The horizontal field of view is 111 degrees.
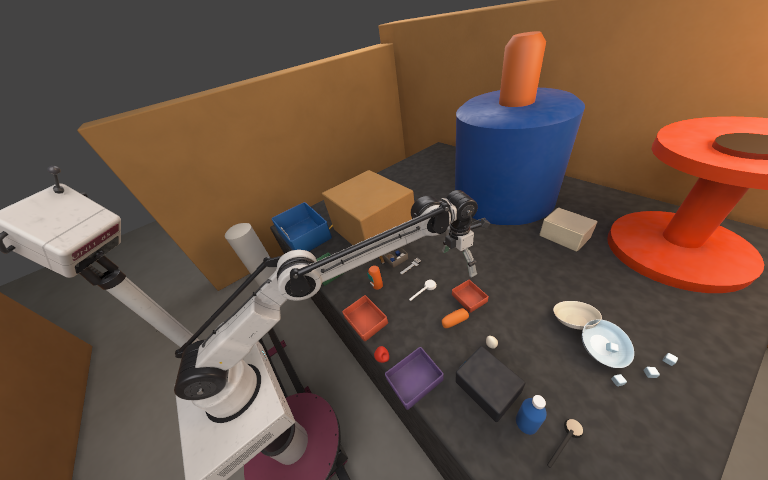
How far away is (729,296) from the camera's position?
110.2 centimetres

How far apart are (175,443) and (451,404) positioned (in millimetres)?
1800

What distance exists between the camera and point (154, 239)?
355.5 cm

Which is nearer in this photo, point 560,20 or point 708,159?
point 708,159

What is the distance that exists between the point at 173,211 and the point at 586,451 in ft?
8.98

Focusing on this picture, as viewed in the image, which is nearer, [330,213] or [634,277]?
[634,277]

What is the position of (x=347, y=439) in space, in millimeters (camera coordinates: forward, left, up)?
(1530, 208, -1135)

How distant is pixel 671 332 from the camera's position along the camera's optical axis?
1.03 m

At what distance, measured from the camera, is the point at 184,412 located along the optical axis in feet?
3.01

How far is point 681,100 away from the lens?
1.33 meters

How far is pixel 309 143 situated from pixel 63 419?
260.6cm

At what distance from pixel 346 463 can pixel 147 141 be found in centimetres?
237.6

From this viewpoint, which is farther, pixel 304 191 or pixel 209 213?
pixel 304 191

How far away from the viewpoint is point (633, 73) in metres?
1.42

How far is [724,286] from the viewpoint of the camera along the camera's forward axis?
3.580 ft

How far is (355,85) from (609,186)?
2.21 meters

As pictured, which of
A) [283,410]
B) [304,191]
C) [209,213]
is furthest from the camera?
[304,191]

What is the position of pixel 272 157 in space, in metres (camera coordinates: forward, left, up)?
(2.372, 0.983, 0.727)

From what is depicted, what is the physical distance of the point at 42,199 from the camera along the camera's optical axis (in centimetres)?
57.9

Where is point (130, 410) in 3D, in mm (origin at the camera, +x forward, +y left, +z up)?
(1857, 1750, -1177)

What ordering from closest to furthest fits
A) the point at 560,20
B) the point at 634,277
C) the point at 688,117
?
the point at 634,277
the point at 688,117
the point at 560,20

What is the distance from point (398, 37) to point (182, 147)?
2078 mm

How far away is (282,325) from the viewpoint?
86.37 inches
